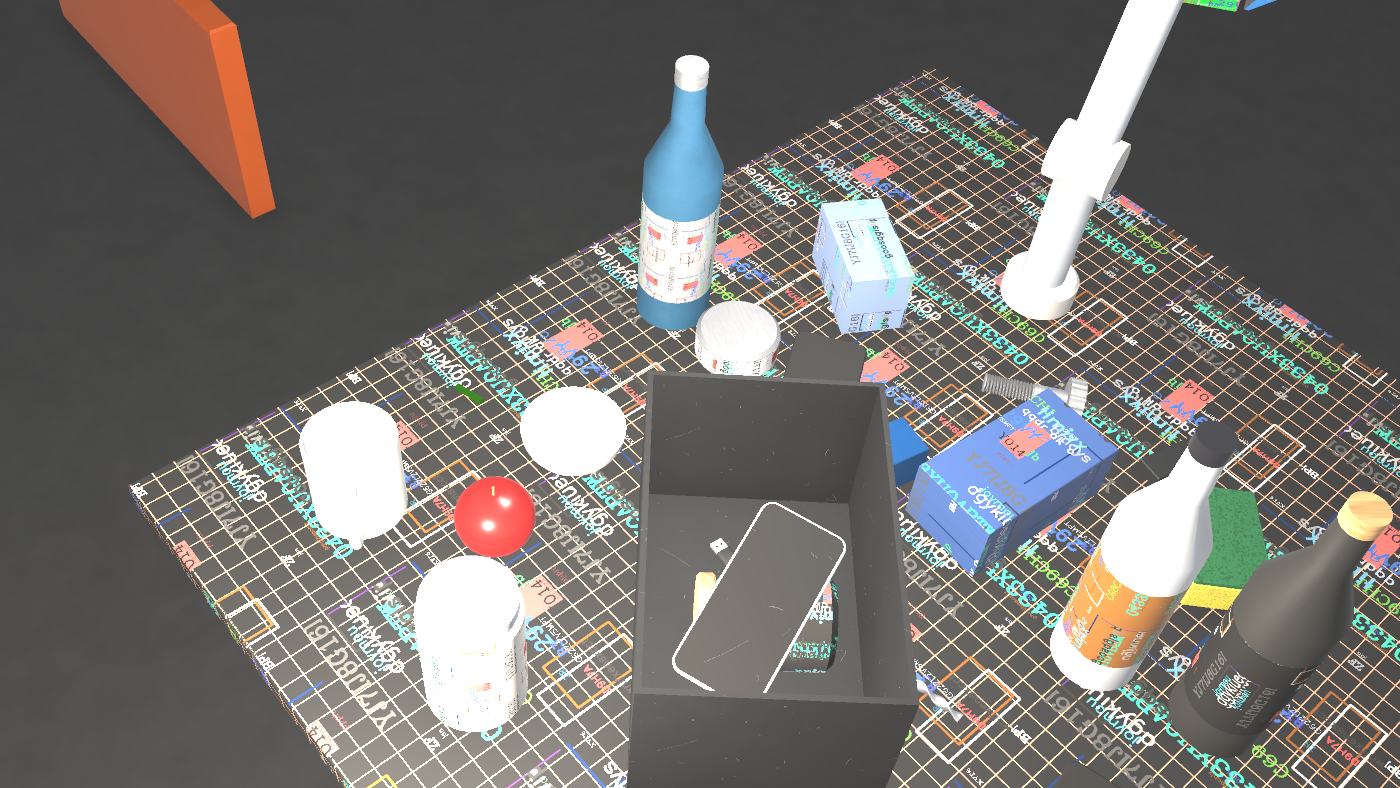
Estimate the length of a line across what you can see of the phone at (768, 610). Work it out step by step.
Real span ≈ 7.7 cm
Opposite edges: (717, 581), (802, 629)
Span in the image = √((802 − 717)² + (629 − 581)²) = 98 px
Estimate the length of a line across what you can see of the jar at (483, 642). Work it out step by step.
Real span ≈ 7.9 cm
Opposite edges: (418, 646), (525, 640)
Span in the image = √((525 − 418)² + (646 − 640)²) = 107 px
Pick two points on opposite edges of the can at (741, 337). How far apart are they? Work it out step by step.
Real span ≈ 8.3 cm
Opposite edges: (696, 335), (779, 340)
Span in the image = √((779 − 696)² + (340 − 335)²) = 83 px
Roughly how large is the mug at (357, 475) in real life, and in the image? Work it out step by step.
Real span ≈ 12.2 cm
Opposite edges: (340, 403), (372, 537)
Span in the image = √((372 − 340)² + (537 − 403)²) = 138 px
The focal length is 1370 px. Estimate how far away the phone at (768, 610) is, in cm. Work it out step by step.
Depth = focal length × real span / span in the image = 1370 × 7.7 / 98 = 107.6 cm
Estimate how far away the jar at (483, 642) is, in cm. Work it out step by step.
Depth = focal length × real span / span in the image = 1370 × 7.9 / 107 = 101.1 cm
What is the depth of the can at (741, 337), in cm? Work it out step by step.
Depth = focal length × real span / span in the image = 1370 × 8.3 / 83 = 137.0 cm
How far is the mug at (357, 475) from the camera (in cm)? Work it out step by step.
Depth = focal length × real span / span in the image = 1370 × 12.2 / 138 = 121.1 cm
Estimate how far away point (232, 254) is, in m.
2.31
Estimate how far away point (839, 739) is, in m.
1.00
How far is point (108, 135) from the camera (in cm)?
247.9
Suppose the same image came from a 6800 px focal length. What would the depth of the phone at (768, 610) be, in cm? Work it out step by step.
Depth = focal length × real span / span in the image = 6800 × 7.7 / 98 = 534.3 cm
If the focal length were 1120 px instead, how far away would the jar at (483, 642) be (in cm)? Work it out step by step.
Depth = focal length × real span / span in the image = 1120 × 7.9 / 107 = 82.7 cm
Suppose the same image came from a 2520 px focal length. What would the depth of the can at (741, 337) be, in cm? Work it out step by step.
Depth = focal length × real span / span in the image = 2520 × 8.3 / 83 = 252.0 cm
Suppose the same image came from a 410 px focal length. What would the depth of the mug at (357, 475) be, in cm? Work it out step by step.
Depth = focal length × real span / span in the image = 410 × 12.2 / 138 = 36.2 cm
